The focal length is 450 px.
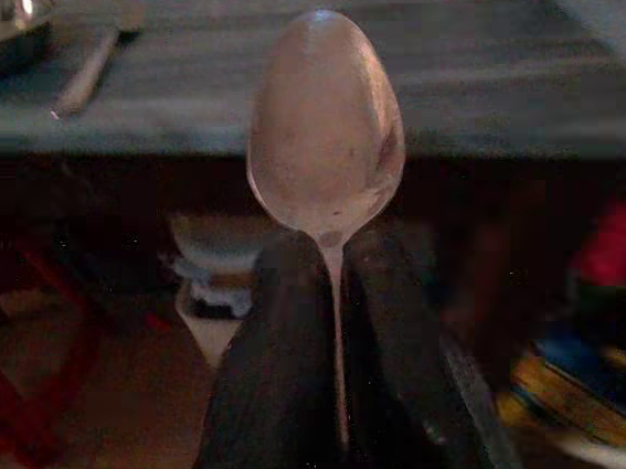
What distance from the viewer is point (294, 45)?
129mm

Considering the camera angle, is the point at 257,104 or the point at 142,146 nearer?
the point at 257,104

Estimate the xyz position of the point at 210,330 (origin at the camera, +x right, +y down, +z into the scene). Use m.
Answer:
(-0.178, 0.166, 0.770)

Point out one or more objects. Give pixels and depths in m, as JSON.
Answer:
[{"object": "utensil", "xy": [87, 70], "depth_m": 0.314}, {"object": "spoon", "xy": [325, 134], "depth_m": 0.121}]

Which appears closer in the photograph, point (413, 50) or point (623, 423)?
point (413, 50)

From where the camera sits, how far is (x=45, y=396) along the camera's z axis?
2.536 ft

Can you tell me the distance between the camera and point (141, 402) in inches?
33.44

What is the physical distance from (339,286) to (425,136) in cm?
18.6

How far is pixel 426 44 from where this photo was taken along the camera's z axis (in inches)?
13.50

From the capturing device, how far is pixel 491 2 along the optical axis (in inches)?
16.14

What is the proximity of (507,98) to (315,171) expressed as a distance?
0.210 m

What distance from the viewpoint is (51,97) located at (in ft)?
0.956

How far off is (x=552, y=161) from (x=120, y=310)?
0.914m

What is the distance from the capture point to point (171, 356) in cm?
89.2

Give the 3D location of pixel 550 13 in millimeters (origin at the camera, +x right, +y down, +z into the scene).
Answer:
(202, -188, 383)

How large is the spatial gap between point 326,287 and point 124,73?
303mm

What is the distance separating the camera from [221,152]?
10.53 inches

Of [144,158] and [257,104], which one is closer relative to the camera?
[257,104]
